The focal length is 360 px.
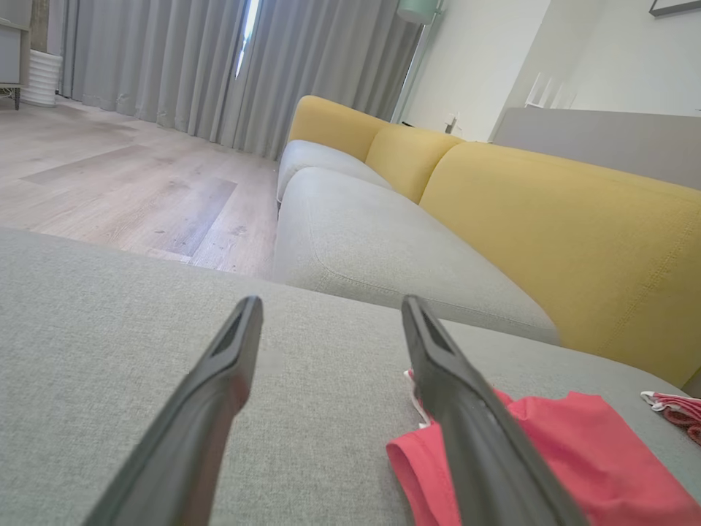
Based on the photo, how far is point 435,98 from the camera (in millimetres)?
2666

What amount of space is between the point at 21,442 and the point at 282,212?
1.106 m

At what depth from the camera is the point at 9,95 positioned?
2283 millimetres

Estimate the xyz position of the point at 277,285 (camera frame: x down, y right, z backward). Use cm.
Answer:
(2.6, -8.7, -41.9)

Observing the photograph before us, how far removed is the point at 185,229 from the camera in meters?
1.358

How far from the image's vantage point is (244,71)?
3.217 metres

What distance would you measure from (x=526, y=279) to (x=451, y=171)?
2.330 ft

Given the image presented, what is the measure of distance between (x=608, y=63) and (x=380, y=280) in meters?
1.738

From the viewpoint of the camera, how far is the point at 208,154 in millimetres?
2742

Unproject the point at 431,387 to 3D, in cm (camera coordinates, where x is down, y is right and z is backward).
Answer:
(2.8, 1.8, -8.1)

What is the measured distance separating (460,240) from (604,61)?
51.11 inches

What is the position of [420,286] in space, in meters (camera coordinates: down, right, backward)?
(0.042, 0.126, -0.651)

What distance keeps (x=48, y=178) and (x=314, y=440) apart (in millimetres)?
1703

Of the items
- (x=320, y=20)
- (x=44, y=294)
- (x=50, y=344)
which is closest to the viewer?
(x=50, y=344)

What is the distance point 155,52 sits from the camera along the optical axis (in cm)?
302.1

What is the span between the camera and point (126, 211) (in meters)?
1.322

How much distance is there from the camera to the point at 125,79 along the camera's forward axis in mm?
3054

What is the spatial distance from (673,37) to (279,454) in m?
1.965

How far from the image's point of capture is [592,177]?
2.898 ft

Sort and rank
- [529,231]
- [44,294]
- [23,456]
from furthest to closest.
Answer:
[529,231], [44,294], [23,456]

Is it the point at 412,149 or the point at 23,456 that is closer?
the point at 23,456

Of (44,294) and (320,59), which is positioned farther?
(320,59)

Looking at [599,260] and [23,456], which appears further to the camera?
[599,260]
